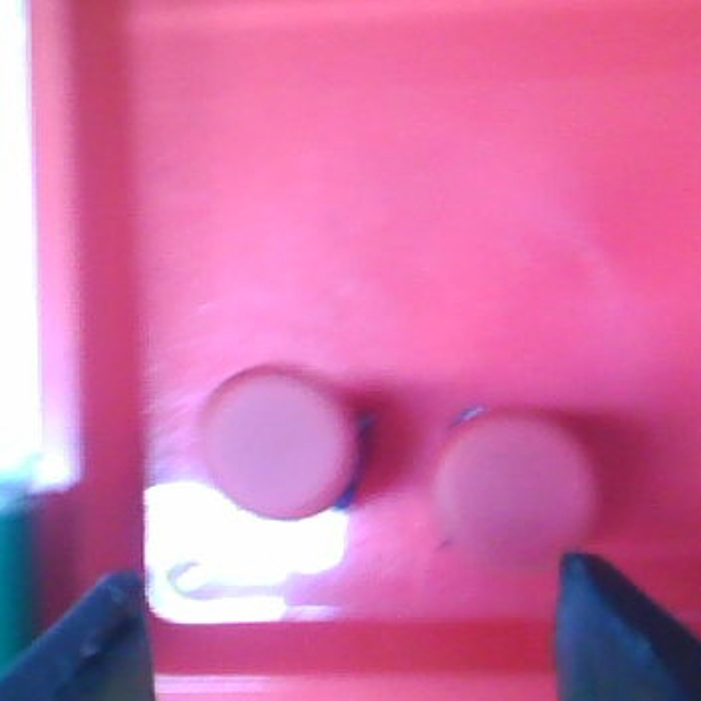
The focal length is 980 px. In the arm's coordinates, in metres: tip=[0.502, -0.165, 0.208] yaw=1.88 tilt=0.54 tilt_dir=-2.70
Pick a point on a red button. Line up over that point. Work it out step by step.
Red button: pixel (277, 429)
Where the gripper would land: (413, 579)
Gap right in the picture: about -0.028 m
Gap up in the picture: about 0.037 m
Picture right, in the arm's axes = (cos(yaw), sin(yaw)) = (cos(1.88), sin(1.88)) = (-0.304, 0.953)
Picture up, in the arm's axes = (-sin(yaw), cos(yaw)) = (-0.953, -0.304)
Move = gap right * picture right + gap up * picture up = -0.028 * (-0.304, 0.953) + 0.037 * (-0.953, -0.304) = (-0.027, -0.038) m
Goal = tip + move = (0.502, -0.165) + (-0.027, -0.038) = (0.475, -0.203) m
Length of the move = sqrt((-0.027)^2 + (-0.038)^2) = 0.047 m
Already lined up (within 0.02 m)? 0.047 >= 0.02, so no
